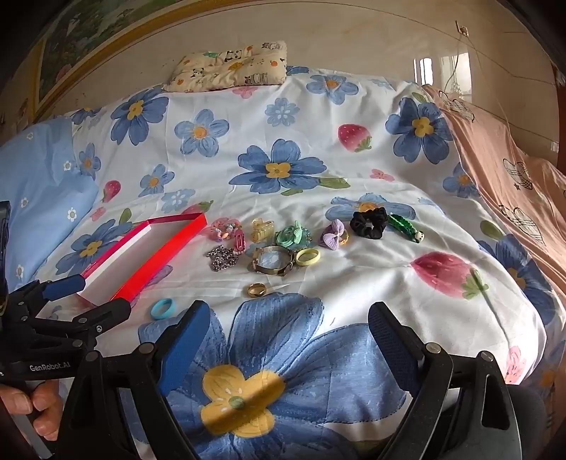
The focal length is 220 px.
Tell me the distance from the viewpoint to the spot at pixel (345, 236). 34.1 cm.
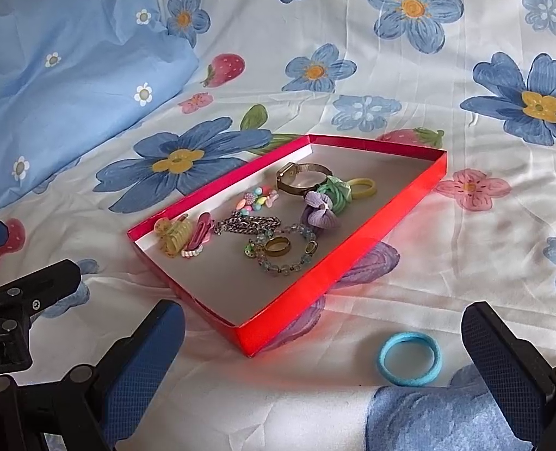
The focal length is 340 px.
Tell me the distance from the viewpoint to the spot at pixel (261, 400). 14.8 cm.
